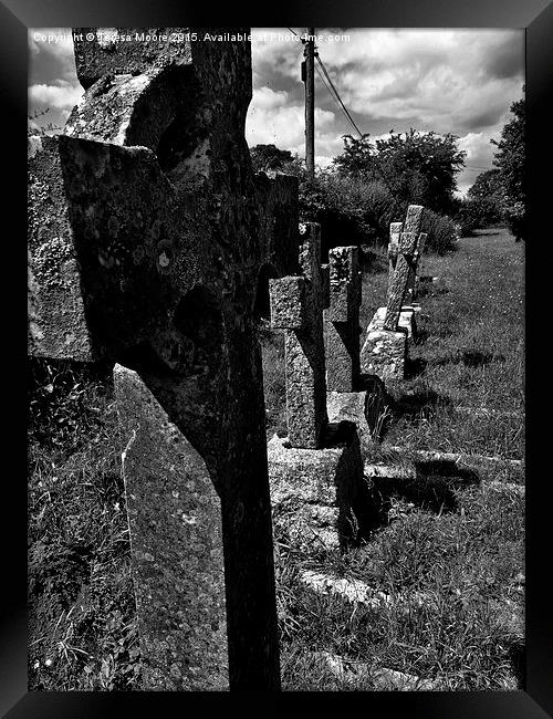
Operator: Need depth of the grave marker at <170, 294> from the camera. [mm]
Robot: 1214 millimetres
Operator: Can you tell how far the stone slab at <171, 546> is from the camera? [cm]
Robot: 134.4 centimetres
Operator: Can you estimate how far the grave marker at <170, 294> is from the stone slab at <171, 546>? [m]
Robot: 0.416 metres
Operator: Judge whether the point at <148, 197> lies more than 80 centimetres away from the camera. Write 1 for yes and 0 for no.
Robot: 1
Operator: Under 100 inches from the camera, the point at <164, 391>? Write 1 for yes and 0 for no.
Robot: 1
